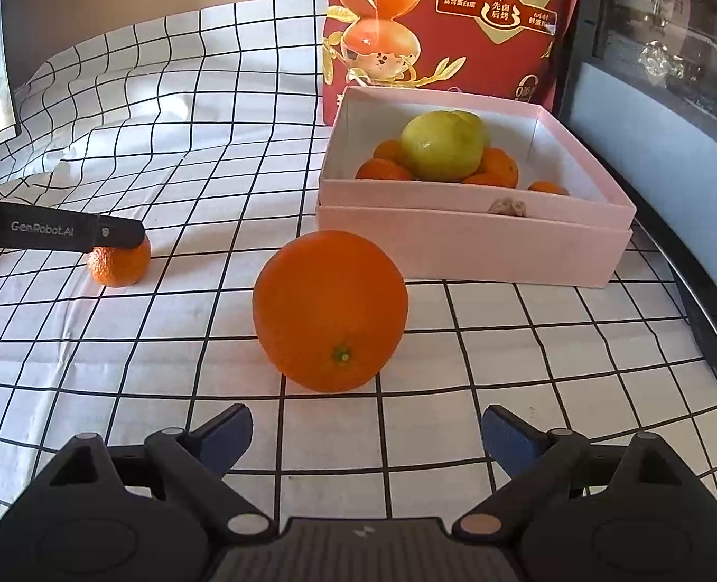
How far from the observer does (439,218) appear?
21.3 cm

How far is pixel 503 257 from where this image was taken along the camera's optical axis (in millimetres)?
230

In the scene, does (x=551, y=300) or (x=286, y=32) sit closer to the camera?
(x=551, y=300)

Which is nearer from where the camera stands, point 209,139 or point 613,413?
point 613,413

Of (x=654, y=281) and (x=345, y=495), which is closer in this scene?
(x=345, y=495)

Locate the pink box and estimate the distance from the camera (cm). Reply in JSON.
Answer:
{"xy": [472, 243], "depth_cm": 22.4}

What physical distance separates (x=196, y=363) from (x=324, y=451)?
0.087m

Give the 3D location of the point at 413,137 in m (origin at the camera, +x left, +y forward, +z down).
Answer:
(-0.040, 0.276, -0.115)

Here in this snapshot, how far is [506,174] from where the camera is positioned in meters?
0.287

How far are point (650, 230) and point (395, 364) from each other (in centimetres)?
24.0

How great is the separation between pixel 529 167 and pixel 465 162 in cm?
14.1

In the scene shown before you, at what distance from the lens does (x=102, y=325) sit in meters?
0.219

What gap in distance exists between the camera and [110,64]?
1.270ft

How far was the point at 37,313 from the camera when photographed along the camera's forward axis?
0.226 m

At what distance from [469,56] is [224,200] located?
264 mm

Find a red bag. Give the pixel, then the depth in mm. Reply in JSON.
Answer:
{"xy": [445, 29], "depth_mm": 305}

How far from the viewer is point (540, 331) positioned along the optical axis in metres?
0.214

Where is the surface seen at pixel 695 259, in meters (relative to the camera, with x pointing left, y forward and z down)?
(-0.241, 0.205, -0.028)

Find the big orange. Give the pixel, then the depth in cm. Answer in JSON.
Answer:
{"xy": [330, 311], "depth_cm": 12.9}

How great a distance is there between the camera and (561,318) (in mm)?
222
